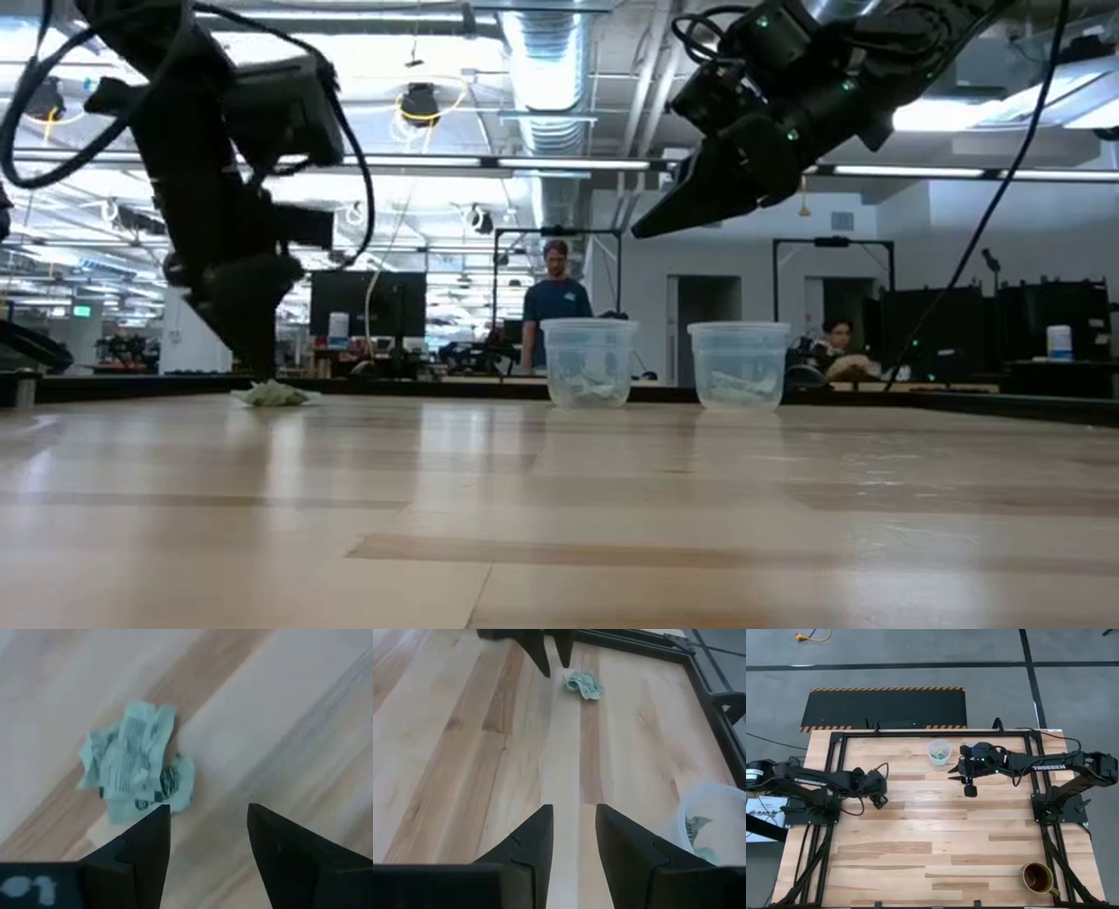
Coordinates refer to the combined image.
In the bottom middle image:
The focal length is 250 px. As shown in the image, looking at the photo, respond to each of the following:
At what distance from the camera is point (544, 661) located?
344 mm

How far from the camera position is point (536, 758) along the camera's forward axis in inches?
12.26

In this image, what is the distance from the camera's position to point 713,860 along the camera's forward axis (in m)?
0.237

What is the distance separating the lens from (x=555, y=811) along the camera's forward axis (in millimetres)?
274

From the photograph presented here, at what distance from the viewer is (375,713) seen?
0.300 metres

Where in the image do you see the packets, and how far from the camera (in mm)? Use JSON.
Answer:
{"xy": [583, 683], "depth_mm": 413}

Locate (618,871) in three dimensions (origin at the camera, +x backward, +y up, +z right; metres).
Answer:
(-0.079, -0.032, 0.018)

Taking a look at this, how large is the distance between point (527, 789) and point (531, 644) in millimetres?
190

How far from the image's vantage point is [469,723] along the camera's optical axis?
0.322m

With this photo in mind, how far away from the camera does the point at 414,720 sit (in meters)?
0.305

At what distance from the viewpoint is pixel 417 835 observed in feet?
0.748

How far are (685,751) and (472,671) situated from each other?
0.344m

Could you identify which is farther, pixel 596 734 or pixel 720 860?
pixel 596 734

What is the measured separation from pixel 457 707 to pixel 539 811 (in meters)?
0.288

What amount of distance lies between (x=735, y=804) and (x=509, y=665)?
1.194 feet

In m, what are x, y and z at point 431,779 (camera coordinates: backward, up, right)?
(-0.265, -0.011, -0.137)

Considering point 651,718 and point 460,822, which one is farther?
point 651,718

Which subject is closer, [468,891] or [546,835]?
[468,891]
